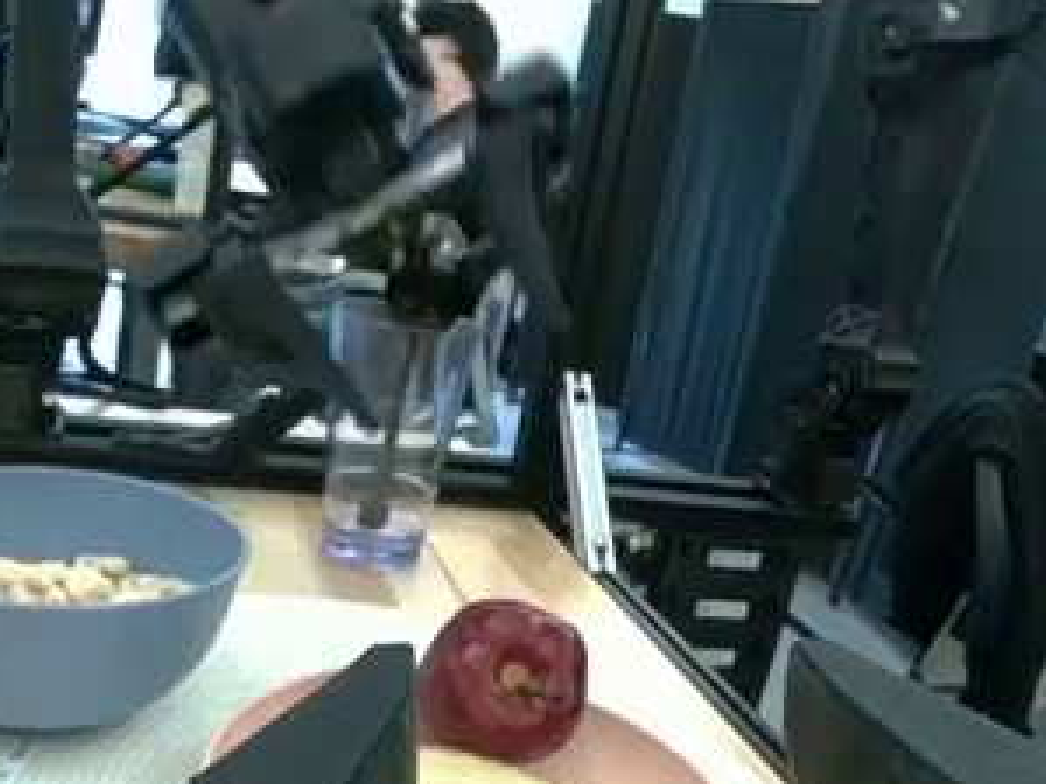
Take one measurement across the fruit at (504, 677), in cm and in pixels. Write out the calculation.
True span ~ 6.0 cm
Endpoints: (485, 755), (524, 602)
Span in pixels = sqrt((524 - 485)**2 + (755 - 602)**2) = 158 px
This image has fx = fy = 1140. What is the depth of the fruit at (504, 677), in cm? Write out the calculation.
Depth = focal length * true span / span in pixels = 1140 * 6.0 / 158 = 43.3 cm
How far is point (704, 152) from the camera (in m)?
3.671
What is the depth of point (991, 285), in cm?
309.9
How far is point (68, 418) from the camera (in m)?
0.754
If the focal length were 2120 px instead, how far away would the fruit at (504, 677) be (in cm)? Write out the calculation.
Depth = focal length * true span / span in pixels = 2120 * 6.0 / 158 = 80.5 cm
